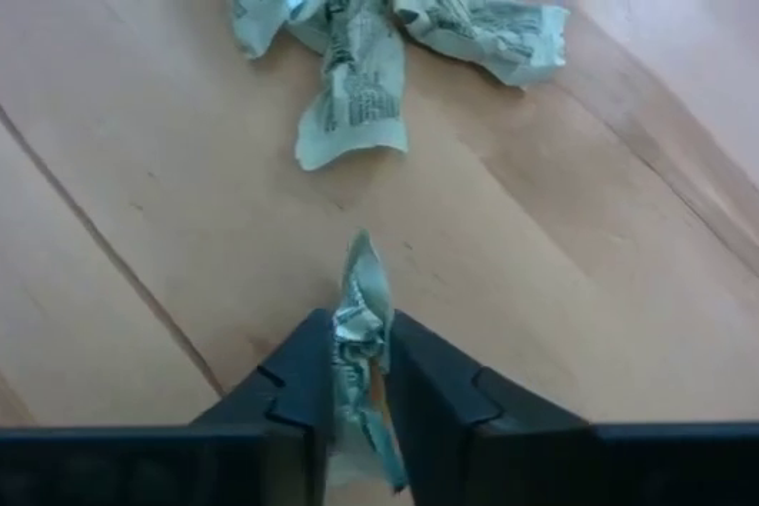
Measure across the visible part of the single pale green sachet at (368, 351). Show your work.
Real size ≈ 5.5 cm
Endpoints: (368, 233), (368, 475)
Apparent size = 475 - 233 = 242 px
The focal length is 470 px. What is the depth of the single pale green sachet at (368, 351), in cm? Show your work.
Depth = focal length * real size / apparent size = 470 * 5.5 / 242 = 10.7 cm
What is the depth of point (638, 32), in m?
0.134
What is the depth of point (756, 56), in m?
0.136
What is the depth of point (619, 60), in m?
0.132
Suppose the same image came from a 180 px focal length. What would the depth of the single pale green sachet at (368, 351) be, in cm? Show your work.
Depth = focal length * real size / apparent size = 180 * 5.5 / 242 = 4.1 cm
